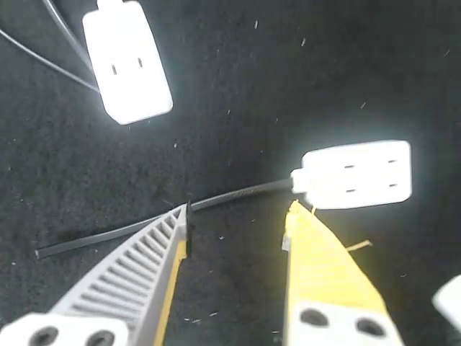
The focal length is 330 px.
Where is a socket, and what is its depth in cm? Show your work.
Position in the image: (359, 174)
Edges: (291, 183), (411, 169)
Size in the image = sqrt((411 - 291)^2 + (183 - 169)^2) = 121 px
Real size ≈ 5.9 cm
Distance from the camera = focal length * real size / size in the image = 330 * 5.9 / 121 = 16.1 cm
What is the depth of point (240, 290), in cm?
17.7
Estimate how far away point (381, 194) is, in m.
0.163
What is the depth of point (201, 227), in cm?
17.4
